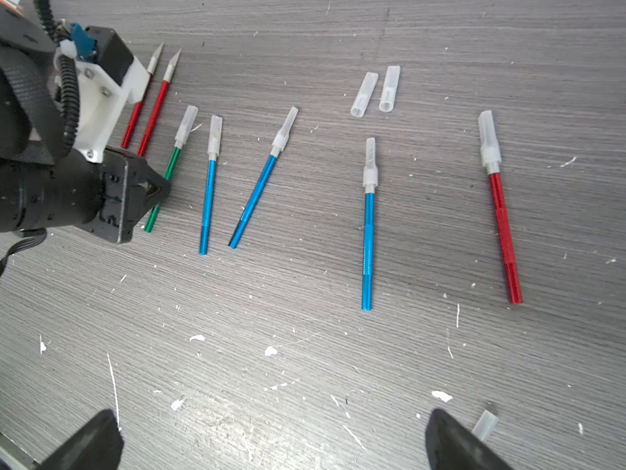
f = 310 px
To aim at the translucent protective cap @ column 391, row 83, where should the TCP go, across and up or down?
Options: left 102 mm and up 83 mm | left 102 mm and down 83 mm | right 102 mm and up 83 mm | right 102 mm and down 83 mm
right 102 mm and up 83 mm
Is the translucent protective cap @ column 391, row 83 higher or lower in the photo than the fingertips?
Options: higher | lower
higher
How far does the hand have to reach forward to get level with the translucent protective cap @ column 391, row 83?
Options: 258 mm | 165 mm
258 mm
